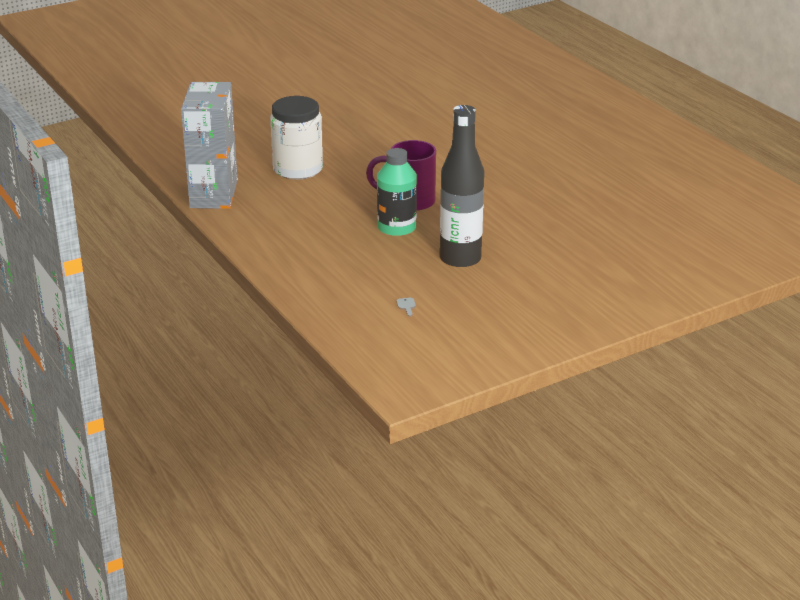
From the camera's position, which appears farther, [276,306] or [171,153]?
[171,153]

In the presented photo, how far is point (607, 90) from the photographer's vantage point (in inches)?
101.50

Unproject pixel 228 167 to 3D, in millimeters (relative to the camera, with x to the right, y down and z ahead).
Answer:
(-257, -198, 2190)

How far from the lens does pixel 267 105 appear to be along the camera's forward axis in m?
2.525

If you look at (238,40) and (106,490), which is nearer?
(106,490)

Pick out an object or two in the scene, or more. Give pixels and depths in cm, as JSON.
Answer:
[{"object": "jar", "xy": [296, 137], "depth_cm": 225.0}]

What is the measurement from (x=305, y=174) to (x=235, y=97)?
0.338 meters

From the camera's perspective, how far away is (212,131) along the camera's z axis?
7.045 feet

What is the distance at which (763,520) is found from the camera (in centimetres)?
292.2

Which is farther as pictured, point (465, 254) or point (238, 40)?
point (238, 40)

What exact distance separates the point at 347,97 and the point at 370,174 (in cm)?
38.0

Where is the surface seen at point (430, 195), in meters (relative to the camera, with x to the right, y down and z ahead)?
(0.046, -0.158, 2.212)

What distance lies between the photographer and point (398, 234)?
2.149 metres

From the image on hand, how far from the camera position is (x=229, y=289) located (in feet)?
11.963

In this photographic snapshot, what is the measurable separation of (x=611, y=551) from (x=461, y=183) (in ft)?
3.651

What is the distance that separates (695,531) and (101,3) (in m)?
1.582

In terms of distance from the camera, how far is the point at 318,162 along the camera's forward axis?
7.529 feet

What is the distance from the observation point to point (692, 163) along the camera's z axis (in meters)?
2.344
